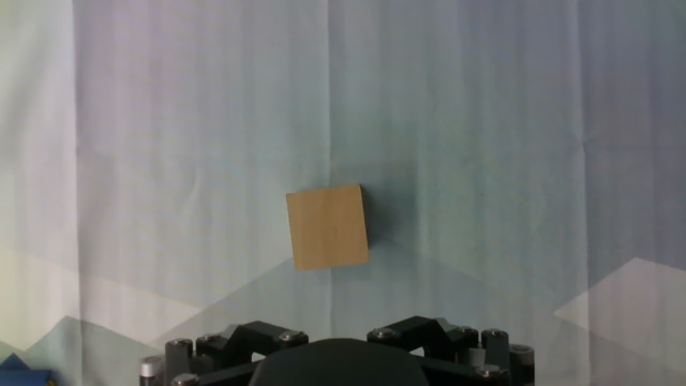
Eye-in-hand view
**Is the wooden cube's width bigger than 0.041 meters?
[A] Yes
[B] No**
[A] Yes

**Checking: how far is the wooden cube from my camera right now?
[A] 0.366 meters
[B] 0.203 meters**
[A] 0.366 meters

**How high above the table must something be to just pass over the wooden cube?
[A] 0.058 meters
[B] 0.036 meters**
[A] 0.058 meters

